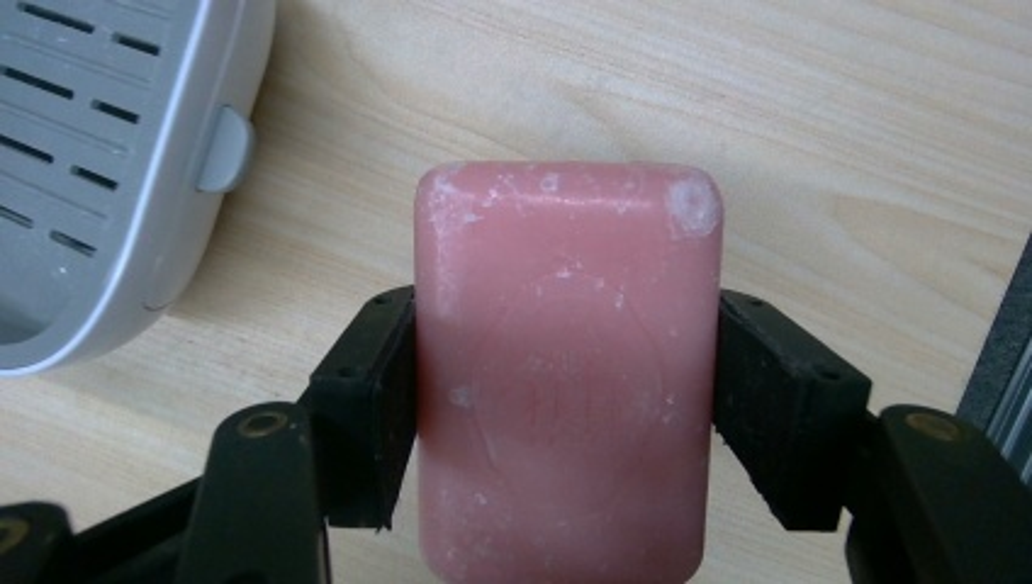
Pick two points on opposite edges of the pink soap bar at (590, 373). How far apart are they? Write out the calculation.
Real size ≈ 4.6 cm
Edges: (419, 373), (711, 373)
Size in the image = 711 − 419 = 292 px
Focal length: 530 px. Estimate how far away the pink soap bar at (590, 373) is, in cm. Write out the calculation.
Distance from the camera = focal length × real size / size in the image = 530 × 4.6 / 292 = 8.3 cm
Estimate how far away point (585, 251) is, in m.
0.08
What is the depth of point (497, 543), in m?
0.08
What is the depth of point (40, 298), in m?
0.13
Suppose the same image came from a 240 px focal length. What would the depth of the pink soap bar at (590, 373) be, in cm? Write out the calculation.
Distance from the camera = focal length × real size / size in the image = 240 × 4.6 / 292 = 3.8 cm
